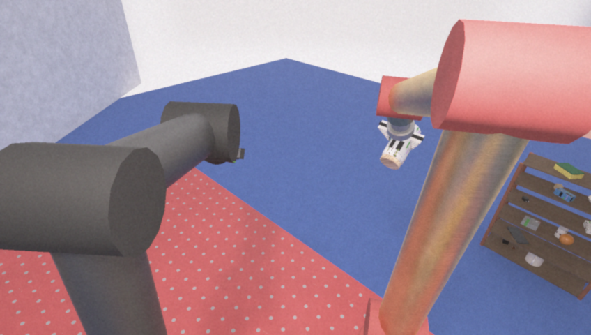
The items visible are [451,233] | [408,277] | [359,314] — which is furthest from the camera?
[359,314]

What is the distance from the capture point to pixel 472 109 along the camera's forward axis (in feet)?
0.853

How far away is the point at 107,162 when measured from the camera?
0.261 meters

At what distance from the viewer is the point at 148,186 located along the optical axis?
30.9 centimetres

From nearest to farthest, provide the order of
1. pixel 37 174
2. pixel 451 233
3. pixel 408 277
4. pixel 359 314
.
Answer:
pixel 37 174 < pixel 451 233 < pixel 408 277 < pixel 359 314

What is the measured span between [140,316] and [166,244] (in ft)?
2.050

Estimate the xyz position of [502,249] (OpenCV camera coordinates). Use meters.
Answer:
(1.391, 0.549, 2.098)

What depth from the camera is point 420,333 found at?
1.897 feet

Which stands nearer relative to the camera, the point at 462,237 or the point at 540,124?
the point at 540,124

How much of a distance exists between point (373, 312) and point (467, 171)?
40.2 centimetres

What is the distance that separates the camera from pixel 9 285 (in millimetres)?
805

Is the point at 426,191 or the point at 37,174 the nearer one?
the point at 37,174

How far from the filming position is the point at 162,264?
2.862ft

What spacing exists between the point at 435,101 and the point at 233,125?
34.4 cm

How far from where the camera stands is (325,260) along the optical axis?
897 millimetres

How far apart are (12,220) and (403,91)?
1.815 ft

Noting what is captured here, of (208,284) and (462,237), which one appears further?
(208,284)

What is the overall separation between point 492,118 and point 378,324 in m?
0.472

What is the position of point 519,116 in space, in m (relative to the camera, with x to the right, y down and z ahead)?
(0.183, -0.041, 0.255)

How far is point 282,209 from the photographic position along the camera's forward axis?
7.867 ft

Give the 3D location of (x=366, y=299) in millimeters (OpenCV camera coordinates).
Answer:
(180, 335, 797)

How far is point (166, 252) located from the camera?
2.979 feet

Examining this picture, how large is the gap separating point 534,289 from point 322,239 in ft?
4.208
